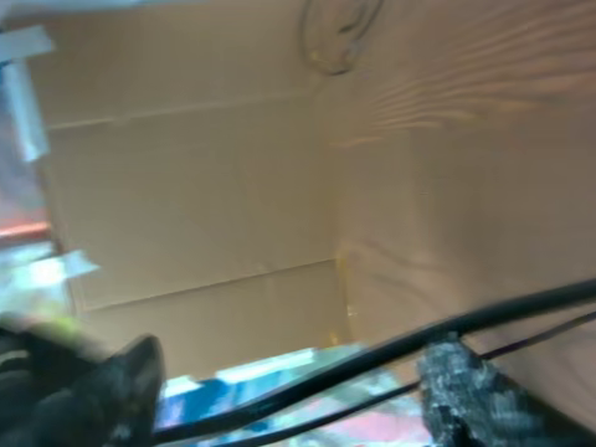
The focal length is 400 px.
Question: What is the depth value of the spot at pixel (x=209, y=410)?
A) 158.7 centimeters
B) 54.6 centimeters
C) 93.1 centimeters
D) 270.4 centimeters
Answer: C)

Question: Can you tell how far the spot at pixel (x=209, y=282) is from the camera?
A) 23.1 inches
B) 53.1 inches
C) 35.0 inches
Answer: C)

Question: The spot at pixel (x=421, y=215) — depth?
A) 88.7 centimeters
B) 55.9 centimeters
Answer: B)

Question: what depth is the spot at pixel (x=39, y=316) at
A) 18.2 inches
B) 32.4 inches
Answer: B)

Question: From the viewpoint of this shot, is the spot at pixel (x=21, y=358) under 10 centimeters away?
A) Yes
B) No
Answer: B)

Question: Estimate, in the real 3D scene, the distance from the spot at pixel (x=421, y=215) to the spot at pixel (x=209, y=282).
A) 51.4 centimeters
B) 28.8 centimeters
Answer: A)

